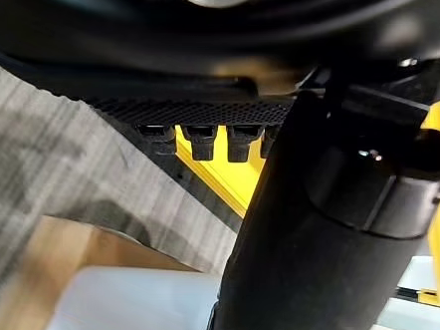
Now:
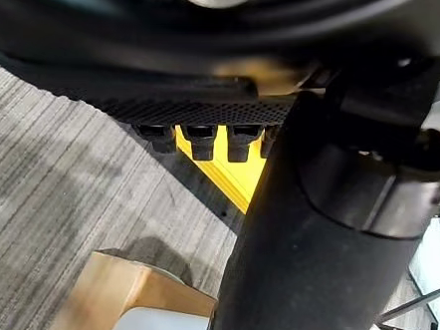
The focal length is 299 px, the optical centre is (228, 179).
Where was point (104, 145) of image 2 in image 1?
[44, 103]
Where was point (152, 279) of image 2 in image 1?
[104, 236]
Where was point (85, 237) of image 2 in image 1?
[32, 201]
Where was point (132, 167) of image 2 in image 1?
[78, 127]
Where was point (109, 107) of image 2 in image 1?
on the gripper
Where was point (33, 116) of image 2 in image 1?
out of view
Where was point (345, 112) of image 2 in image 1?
on the gripper
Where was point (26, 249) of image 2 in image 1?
out of view
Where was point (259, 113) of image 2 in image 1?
on the gripper
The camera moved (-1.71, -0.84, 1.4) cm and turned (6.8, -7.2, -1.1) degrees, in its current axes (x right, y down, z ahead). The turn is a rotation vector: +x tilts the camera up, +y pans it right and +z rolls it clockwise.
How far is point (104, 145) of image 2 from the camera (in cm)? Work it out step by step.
Same point in image 1: (44, 103)
Lens distortion: small
With the camera's turn undone = (44, 103) rotated by (-6.8, 7.2, 1.1) degrees = (97, 141)
Shift in x = 97 - 104 = -7 px, too small to triangulate
Depth by eye: about 54.1 cm
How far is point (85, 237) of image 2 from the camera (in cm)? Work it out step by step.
Same point in image 1: (32, 201)
Lens distortion: small
With the camera's turn undone = (32, 201) rotated by (-6.8, 7.2, 1.1) degrees = (79, 231)
Shift in x = 79 - 85 = -6 px, too small to triangulate
Depth by eye: about 50.8 cm
